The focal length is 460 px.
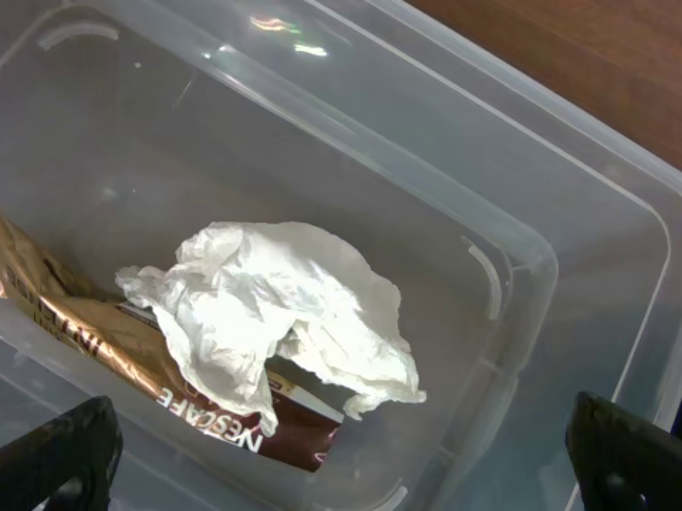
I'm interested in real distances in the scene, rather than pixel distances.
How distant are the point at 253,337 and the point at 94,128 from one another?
0.145 meters

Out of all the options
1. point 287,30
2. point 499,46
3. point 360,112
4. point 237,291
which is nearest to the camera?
point 237,291

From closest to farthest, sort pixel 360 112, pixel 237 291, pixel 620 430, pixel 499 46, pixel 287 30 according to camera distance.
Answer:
pixel 620 430 < pixel 237 291 < pixel 287 30 < pixel 360 112 < pixel 499 46

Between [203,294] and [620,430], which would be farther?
[203,294]

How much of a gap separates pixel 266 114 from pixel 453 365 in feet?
0.533

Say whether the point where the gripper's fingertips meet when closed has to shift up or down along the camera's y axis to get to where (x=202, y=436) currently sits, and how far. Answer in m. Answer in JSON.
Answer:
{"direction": "down", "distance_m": 0.049}

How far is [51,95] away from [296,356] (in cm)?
18.6

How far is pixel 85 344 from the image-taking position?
18.8 cm

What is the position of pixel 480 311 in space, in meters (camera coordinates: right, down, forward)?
(0.072, 0.029, 0.235)

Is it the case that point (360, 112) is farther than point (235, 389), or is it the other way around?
point (360, 112)

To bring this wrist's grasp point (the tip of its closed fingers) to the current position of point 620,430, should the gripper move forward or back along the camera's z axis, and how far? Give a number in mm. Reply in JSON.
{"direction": "back", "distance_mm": 18}

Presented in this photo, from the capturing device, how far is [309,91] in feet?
0.788

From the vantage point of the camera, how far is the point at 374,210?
240 mm

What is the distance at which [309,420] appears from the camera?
0.187 meters

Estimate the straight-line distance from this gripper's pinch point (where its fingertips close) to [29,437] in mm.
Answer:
55

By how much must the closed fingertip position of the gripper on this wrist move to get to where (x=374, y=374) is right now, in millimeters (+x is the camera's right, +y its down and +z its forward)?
(13, 13, 87)

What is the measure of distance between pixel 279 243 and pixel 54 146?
0.143m

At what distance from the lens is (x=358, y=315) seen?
6.92 inches

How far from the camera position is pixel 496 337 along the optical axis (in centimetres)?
23.3

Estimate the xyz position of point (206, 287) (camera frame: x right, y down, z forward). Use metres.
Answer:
(-0.053, 0.013, 0.182)

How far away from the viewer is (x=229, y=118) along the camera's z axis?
0.244m

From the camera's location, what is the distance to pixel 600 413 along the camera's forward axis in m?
0.084

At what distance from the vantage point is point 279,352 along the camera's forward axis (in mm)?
196

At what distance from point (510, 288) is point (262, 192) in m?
0.138

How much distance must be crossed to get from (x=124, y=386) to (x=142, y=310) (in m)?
0.042

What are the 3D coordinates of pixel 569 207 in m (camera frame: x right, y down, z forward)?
(0.096, -0.020, 0.191)

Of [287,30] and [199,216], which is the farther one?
[199,216]
